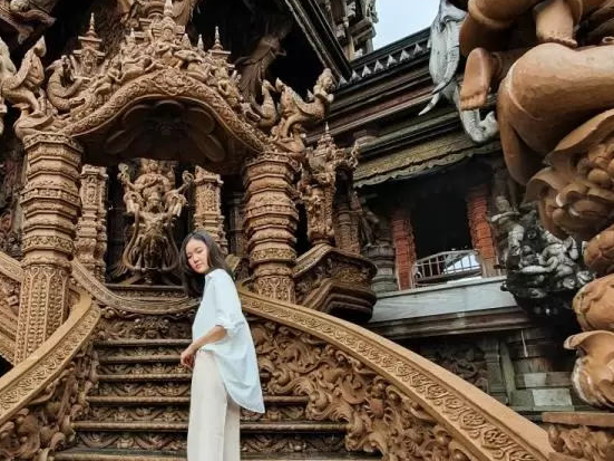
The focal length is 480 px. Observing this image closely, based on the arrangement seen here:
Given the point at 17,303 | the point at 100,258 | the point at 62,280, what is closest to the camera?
the point at 62,280

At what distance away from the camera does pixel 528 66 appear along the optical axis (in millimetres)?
1381

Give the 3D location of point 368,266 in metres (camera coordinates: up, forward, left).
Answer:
(-0.76, 9.79, -1.05)

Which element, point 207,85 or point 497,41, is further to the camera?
point 207,85

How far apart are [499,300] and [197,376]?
853 centimetres

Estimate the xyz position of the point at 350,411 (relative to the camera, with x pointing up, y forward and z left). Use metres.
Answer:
(-1.19, 3.15, -0.25)

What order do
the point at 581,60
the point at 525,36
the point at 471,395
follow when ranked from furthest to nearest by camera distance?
the point at 471,395
the point at 525,36
the point at 581,60

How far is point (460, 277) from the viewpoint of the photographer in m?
12.1

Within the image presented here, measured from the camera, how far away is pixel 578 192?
139cm

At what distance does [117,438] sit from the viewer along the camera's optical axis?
9.92 ft

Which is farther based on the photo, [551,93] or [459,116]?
[459,116]

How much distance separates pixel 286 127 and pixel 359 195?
745cm

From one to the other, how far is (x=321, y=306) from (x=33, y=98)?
5053mm

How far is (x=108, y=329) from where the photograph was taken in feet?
14.8

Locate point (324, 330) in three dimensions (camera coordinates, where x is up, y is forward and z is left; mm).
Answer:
(-760, 3610, -94)

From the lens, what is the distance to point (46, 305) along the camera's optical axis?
11.9ft

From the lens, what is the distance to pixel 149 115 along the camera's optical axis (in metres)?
4.29

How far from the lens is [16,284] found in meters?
4.80

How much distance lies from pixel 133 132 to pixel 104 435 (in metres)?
2.71

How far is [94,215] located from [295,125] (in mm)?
4458

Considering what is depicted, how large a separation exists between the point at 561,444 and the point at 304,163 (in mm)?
7812

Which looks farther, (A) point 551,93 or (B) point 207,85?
(B) point 207,85

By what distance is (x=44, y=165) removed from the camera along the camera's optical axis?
12.7ft
